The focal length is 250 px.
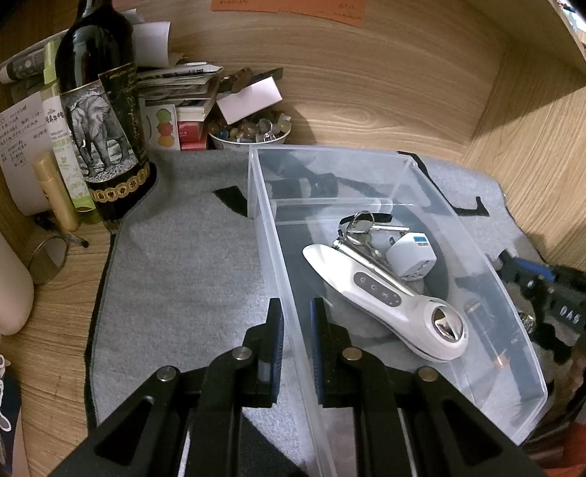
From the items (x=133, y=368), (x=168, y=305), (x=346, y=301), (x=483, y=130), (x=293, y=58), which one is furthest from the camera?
(x=483, y=130)

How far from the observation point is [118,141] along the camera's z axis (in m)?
0.15

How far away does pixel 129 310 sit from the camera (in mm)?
156

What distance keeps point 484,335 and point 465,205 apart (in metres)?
0.26

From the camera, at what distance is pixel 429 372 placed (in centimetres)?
6.2

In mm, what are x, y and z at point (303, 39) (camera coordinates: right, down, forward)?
(13, -274, 258)

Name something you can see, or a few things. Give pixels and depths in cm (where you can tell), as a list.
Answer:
- white plug adapter [412, 258]: 18.7 cm
- small dark tube [483, 333]: 14.2 cm
- gold tube [55, 189]
- dark wine bottle [97, 105]
- grey mat [185, 266]: 19.0 cm
- clear plastic bin [378, 161]

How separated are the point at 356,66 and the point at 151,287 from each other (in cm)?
38.4

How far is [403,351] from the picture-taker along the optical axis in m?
0.16

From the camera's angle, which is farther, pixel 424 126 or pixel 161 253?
pixel 424 126

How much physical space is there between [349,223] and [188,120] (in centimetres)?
19.8

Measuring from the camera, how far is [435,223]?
0.638 ft

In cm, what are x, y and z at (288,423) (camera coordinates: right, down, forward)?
(-0.4, 11.6, 12.4)

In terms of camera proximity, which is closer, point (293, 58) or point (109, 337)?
point (109, 337)

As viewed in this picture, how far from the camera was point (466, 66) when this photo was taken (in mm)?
283

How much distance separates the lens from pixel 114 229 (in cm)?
19.6

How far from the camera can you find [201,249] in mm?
203

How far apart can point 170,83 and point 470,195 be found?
1.532 feet
